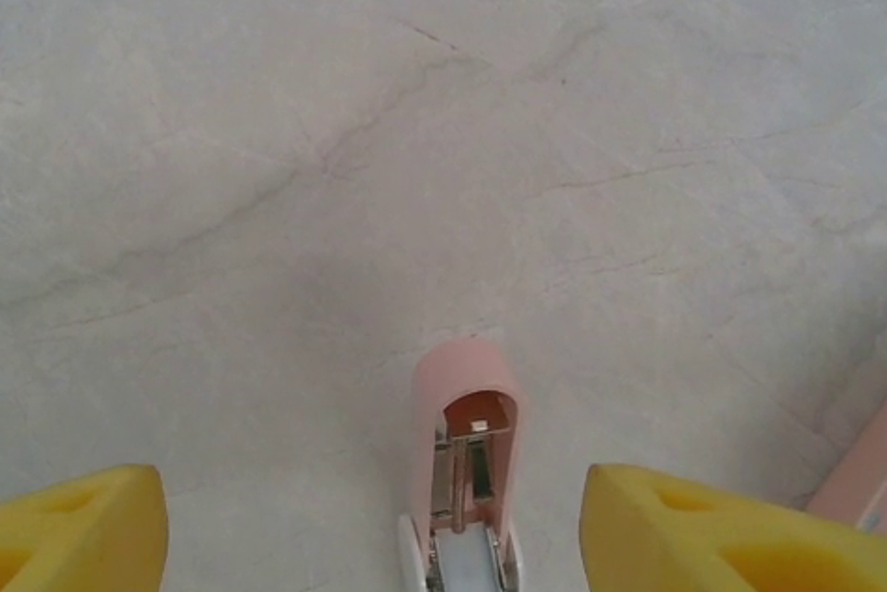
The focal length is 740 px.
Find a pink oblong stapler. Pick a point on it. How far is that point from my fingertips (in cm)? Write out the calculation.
Where the fingertips would meet: at (374, 503), depth ≈ 9.3 cm
Pink oblong stapler: at (460, 551), depth ≈ 18.2 cm
Ahead = object depth - fingertip depth = 18.2 - 9.3 = 8.9 cm
Right of the fingertips ≈ 2.2 cm
Down from the fingertips ≈ 4.6 cm
Straight-line distance = sqrt(ahead^2 + right^2 + down^2) = sqrt(8.9^2 + 2.2^2 + 4.6^2) = 10.3 cm
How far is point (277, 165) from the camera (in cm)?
24.6
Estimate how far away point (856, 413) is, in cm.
22.8
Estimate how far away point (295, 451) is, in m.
0.210
